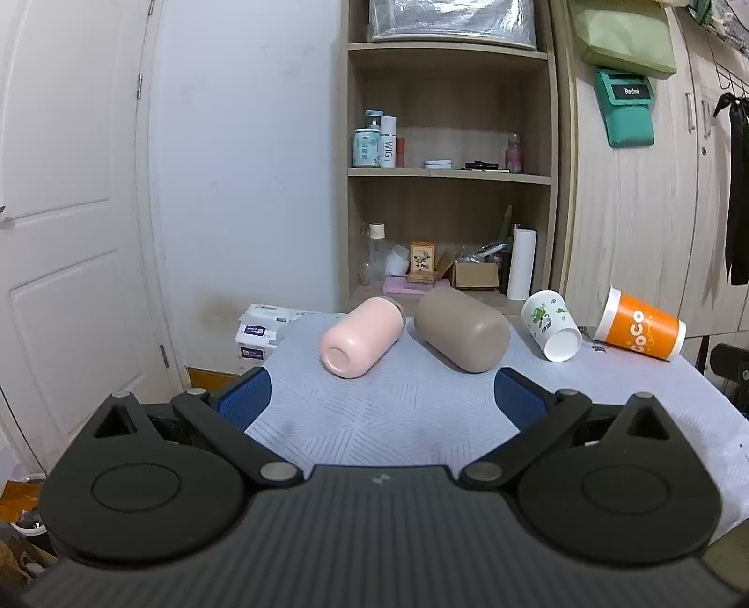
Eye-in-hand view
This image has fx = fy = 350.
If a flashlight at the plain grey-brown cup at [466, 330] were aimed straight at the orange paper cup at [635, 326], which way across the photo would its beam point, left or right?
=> right
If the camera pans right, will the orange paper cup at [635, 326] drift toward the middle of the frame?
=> yes
